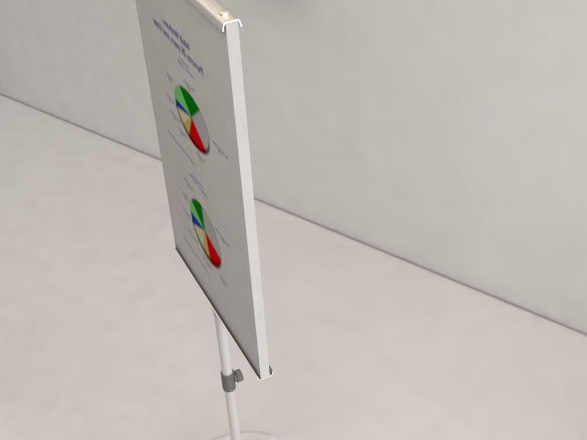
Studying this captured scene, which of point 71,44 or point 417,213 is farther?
point 71,44

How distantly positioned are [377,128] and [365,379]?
1.13m

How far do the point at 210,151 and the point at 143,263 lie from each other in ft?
7.81

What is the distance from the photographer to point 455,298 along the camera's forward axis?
13.7 ft

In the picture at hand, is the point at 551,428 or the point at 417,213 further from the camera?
the point at 417,213

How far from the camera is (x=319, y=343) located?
397 cm

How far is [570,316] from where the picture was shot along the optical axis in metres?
3.96

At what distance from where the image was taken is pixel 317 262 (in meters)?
4.41

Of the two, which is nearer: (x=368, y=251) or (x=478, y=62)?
(x=478, y=62)

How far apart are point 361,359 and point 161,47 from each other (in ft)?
6.61

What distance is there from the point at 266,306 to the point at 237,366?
40cm

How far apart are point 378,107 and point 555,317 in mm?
1219

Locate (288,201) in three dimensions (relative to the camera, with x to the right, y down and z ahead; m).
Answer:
(-0.03, -0.10, 4.71)

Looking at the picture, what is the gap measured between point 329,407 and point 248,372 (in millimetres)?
398

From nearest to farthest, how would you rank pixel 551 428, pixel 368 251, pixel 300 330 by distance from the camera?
pixel 551 428, pixel 300 330, pixel 368 251

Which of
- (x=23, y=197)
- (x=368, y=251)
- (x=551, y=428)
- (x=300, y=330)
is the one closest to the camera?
(x=551, y=428)

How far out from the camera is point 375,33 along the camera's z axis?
3785 millimetres

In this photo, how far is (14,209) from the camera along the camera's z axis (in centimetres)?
489

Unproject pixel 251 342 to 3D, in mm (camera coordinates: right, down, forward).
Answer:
(-114, 334, 2404)

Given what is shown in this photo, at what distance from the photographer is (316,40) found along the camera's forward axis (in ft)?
13.1

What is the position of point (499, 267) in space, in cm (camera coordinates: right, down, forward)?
(92, 22, 405)

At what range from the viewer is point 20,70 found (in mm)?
5662

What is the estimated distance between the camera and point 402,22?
3673 mm
